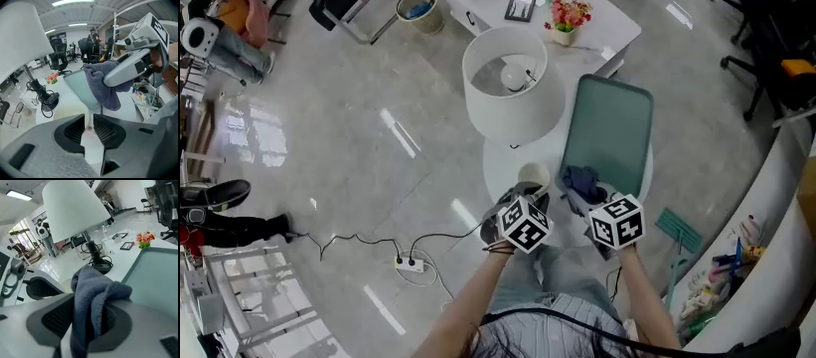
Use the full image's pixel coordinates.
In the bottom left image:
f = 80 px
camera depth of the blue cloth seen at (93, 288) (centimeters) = 8.7
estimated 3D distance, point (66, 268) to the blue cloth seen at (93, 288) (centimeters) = 205.6
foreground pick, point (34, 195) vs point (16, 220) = point (34, 195)
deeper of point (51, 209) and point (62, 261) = point (62, 261)
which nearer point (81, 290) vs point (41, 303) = point (41, 303)
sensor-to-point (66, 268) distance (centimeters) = 204.9
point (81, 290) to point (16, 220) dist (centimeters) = 534.4
